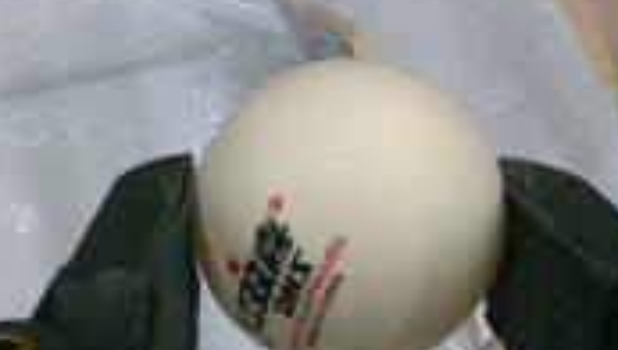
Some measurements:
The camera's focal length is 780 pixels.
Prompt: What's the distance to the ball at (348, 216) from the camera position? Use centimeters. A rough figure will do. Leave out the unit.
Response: 7

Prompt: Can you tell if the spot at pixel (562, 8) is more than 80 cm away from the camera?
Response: No

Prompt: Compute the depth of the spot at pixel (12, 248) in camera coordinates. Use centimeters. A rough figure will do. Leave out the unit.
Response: 32

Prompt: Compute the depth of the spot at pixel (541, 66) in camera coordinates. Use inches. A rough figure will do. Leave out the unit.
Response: 17

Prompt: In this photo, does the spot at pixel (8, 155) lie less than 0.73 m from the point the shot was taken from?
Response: Yes

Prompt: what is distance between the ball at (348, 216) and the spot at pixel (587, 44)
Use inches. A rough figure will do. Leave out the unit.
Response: 16

